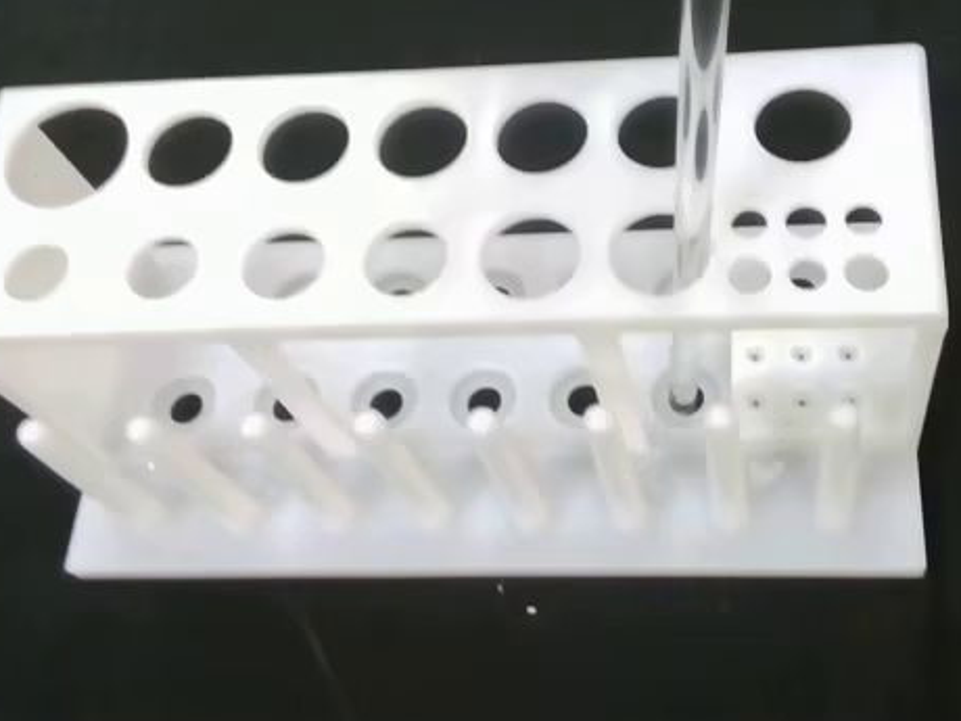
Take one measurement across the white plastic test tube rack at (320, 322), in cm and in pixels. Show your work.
Real size ≈ 13.1 cm
Opposite edges: (440, 71), (442, 573)
Apparent size = √((442 − 440)² + (573 − 71)²) = 502 px
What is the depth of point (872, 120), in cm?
28.7
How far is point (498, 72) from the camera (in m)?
0.306
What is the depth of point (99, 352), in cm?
35.1
